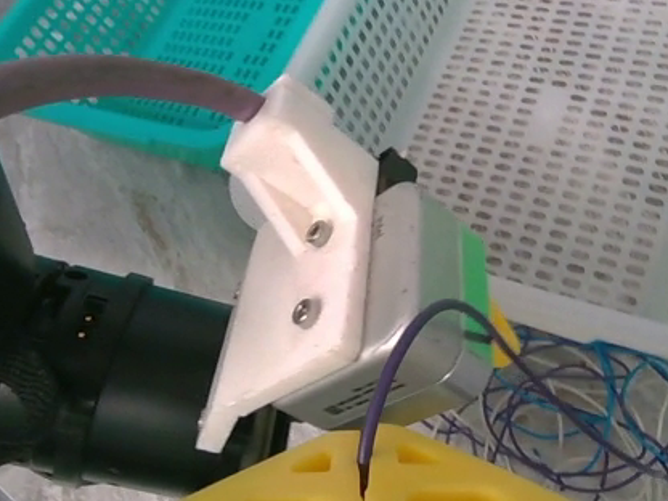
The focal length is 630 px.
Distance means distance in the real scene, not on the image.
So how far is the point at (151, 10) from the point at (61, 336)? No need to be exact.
49 cm
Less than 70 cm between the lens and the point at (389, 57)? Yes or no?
Yes
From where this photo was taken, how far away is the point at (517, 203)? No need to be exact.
40 cm
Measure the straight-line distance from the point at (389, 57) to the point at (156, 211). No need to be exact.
21 cm
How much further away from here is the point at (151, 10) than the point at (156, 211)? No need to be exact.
8 cm
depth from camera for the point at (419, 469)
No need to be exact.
8 cm
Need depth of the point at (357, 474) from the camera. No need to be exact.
8 cm
